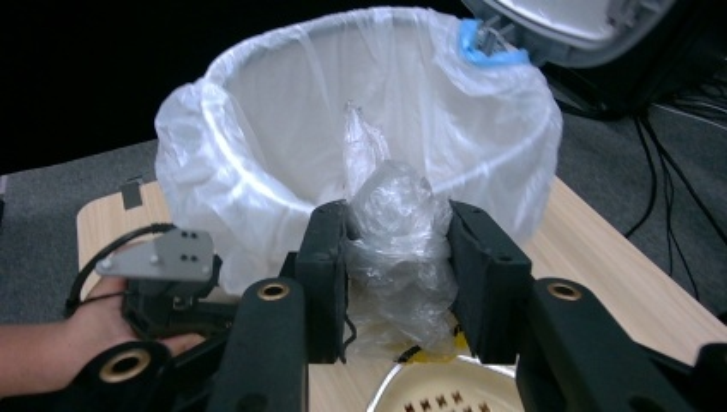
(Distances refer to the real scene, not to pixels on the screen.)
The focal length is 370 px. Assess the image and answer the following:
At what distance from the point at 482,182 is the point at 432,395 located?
15.1cm

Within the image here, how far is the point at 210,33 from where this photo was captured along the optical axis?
1026mm

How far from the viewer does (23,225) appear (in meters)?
1.186

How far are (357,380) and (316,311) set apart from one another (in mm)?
313

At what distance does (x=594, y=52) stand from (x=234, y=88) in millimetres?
227

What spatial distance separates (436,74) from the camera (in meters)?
0.301

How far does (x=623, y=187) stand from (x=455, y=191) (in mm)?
1496

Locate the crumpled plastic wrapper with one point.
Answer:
[395, 236]

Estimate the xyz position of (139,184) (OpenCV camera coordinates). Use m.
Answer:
(-0.300, -0.028, 0.498)

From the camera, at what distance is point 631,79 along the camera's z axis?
56.96 inches

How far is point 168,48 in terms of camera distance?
1027 millimetres

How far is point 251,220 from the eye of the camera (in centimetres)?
18.7

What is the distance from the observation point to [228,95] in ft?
0.750

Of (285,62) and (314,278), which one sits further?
(285,62)

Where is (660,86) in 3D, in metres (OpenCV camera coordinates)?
(1.234, -0.492, 1.531)

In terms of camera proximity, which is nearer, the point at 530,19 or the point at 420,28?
the point at 530,19

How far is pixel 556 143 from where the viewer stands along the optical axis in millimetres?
220

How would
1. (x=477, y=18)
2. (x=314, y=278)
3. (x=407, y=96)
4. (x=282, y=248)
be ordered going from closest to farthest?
(x=314, y=278) → (x=282, y=248) → (x=477, y=18) → (x=407, y=96)
